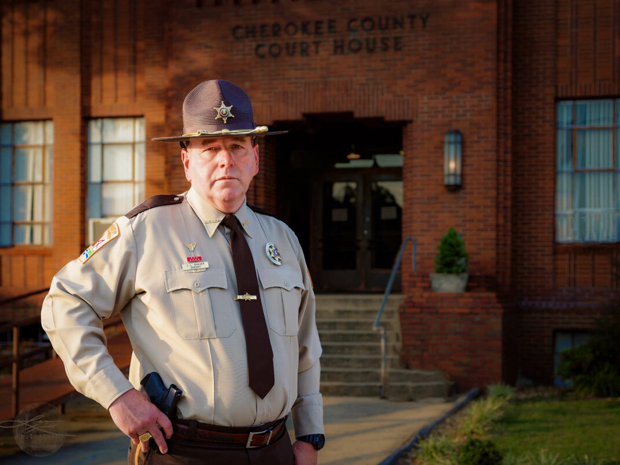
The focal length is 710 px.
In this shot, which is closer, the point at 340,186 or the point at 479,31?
the point at 479,31

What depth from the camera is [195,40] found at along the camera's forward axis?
1185 cm

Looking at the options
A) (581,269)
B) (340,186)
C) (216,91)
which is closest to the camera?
(216,91)

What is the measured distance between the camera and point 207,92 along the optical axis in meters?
2.63

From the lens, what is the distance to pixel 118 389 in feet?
7.14

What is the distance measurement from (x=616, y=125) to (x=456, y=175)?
2892 millimetres

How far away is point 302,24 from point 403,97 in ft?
6.65

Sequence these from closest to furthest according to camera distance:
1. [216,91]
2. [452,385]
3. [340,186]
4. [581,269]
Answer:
[216,91] → [452,385] → [581,269] → [340,186]

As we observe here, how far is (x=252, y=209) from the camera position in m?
2.91

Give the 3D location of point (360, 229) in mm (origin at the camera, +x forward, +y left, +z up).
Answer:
(13741, -966, 56)

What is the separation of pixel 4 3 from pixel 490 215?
31.3 feet

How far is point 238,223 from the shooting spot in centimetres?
262

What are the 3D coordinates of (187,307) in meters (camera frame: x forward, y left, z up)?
(2.37, 0.40, -0.25)

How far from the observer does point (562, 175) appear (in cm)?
1157

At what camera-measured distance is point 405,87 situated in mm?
11108

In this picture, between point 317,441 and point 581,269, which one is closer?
point 317,441

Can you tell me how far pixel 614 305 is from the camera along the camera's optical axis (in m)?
10.4

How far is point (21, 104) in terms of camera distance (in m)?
13.1

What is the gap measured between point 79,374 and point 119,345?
7512mm

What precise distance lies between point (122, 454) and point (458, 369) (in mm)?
5271

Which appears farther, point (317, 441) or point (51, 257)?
point (51, 257)

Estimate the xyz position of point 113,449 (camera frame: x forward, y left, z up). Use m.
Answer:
(6.43, 1.77, -1.95)

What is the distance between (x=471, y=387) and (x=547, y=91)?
4914 mm
